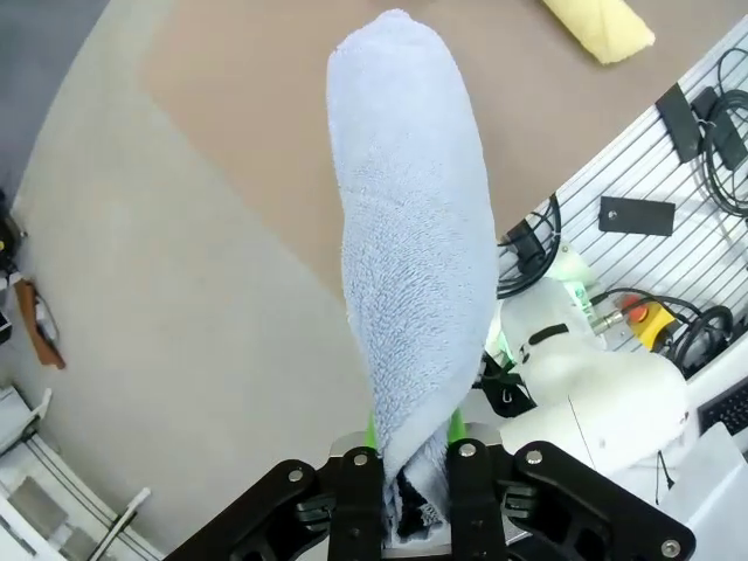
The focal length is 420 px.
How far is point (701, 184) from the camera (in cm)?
58.0
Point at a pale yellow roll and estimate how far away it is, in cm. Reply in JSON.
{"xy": [605, 26], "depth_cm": 37.0}
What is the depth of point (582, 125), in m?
0.479
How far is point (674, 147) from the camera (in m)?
0.573
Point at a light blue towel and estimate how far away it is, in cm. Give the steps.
Pixel: (418, 239)
Endpoints: (344, 282), (497, 268)
Size in pixels = sqrt((497 - 344)^2 + (282 - 268)^2) = 154 px
Physical size ≈ 5.3 cm
Depth = focal length * physical size / size in pixels = 420 * 5.3 / 154 = 14.5 cm
